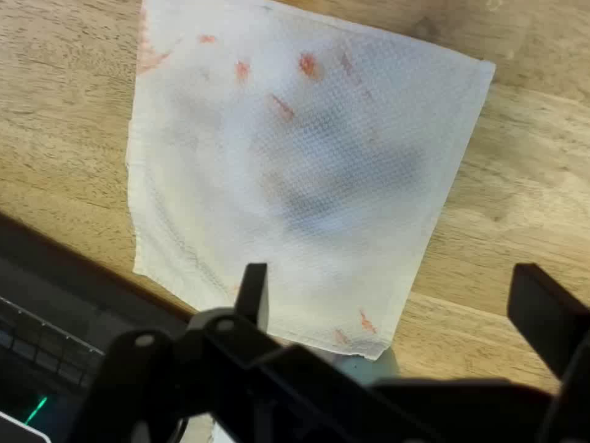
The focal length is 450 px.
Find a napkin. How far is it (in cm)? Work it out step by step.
Location: (306, 111)
Opposite edges: (130, 124), (438, 214)
Apparent size = sqrt((438 - 130)**2 + (214 - 124)**2) = 321 px
Actual size ~ 27.9 cm
Distance = focal length * actual size / apparent size = 450 * 27.9 / 321 = 39.1 cm
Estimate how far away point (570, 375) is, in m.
0.090
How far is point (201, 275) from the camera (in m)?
0.445
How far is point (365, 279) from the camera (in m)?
0.416
